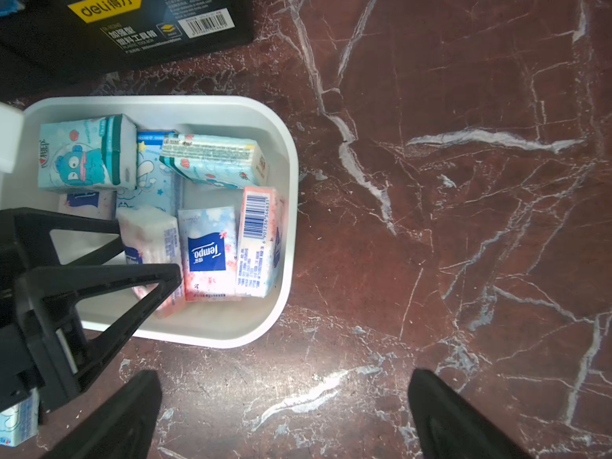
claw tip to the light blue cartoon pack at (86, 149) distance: 223 mm
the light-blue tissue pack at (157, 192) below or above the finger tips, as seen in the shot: above
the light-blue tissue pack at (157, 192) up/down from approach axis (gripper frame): up 14 mm
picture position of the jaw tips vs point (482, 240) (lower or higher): lower
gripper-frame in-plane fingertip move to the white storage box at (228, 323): left 43 mm; down 58 mm
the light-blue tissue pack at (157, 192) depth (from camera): 231 mm
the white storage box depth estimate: 199 mm
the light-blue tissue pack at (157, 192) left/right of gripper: left
